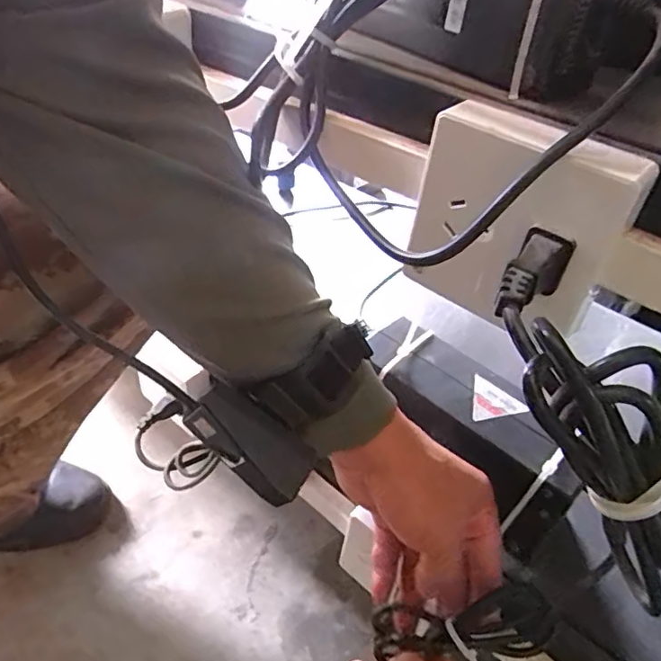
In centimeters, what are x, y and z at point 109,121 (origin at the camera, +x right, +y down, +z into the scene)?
(-9.0, -8.6, 22.4)

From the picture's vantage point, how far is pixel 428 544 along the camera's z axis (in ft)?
1.058

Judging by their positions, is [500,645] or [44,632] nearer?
[500,645]

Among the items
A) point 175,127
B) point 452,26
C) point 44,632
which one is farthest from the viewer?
point 44,632

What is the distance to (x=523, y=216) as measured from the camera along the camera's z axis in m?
0.231

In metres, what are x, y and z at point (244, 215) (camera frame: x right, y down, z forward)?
(-0.041, -0.056, 0.264)

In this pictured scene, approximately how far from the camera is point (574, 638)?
36.3 centimetres

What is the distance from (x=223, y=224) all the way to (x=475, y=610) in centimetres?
28.4

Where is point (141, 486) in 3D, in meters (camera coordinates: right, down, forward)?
(-0.208, 0.172, 0.616)

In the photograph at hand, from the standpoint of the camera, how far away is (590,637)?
0.364 metres

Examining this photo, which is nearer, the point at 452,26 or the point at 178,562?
the point at 452,26

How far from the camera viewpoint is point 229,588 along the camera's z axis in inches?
21.58

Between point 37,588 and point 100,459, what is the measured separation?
14.5cm

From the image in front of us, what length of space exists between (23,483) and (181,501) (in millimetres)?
171

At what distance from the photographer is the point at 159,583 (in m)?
0.543

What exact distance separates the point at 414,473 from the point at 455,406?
86 millimetres

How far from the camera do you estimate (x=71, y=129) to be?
0.722 feet

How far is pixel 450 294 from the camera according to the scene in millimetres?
272

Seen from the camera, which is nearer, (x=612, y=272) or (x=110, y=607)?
(x=612, y=272)

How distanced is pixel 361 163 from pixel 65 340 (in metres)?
0.191

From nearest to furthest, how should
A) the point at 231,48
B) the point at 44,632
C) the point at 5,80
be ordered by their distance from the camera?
the point at 5,80
the point at 231,48
the point at 44,632

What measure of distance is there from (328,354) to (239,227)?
0.274 ft

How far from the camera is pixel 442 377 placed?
0.411 meters
